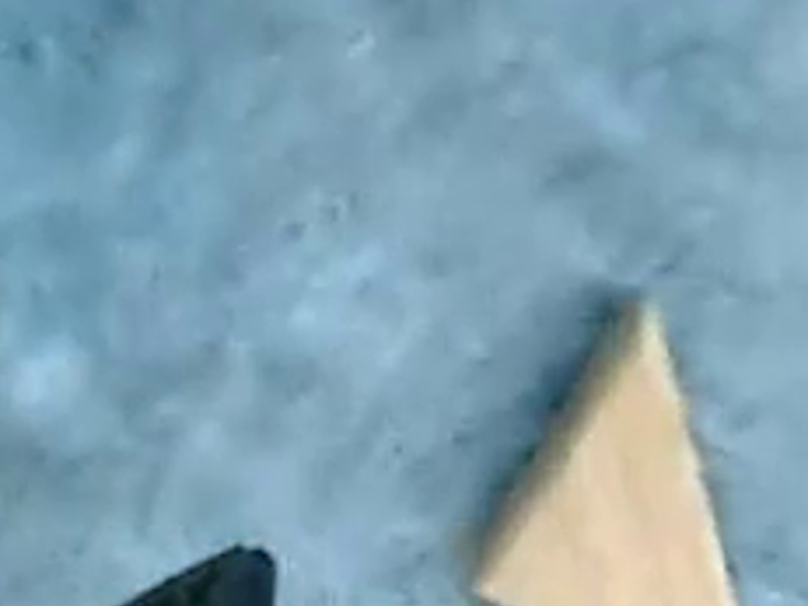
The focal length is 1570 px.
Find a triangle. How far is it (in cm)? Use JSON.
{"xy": [631, 530], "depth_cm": 15.1}
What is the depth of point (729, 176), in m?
0.15
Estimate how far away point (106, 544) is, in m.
0.16
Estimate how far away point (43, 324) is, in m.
0.15
